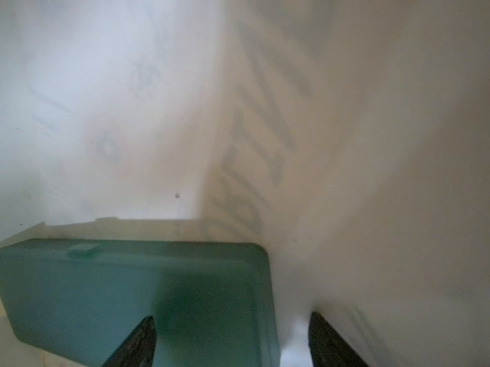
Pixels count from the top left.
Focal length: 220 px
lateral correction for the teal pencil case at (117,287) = left
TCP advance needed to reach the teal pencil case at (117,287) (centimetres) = 0.7
